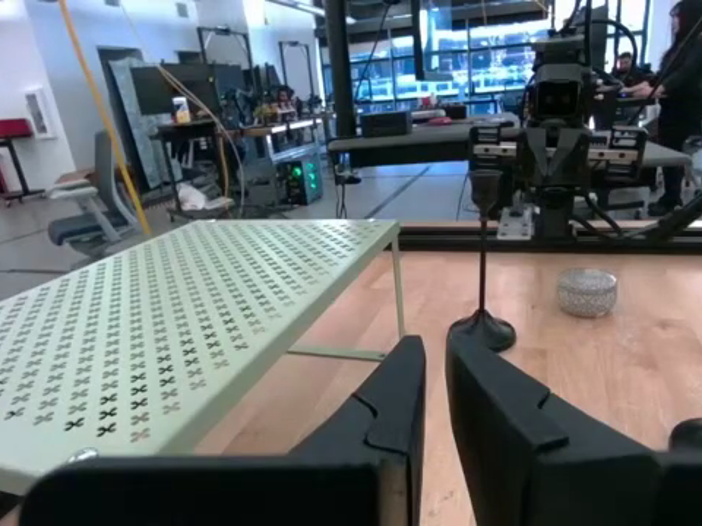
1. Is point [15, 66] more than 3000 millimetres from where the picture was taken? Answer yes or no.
Yes
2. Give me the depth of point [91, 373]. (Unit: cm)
22.2 centimetres
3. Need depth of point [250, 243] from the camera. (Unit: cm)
40.2 centimetres
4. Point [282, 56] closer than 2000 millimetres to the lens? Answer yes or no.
No
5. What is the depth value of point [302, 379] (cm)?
44.6 centimetres
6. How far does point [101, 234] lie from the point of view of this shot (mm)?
3179 millimetres
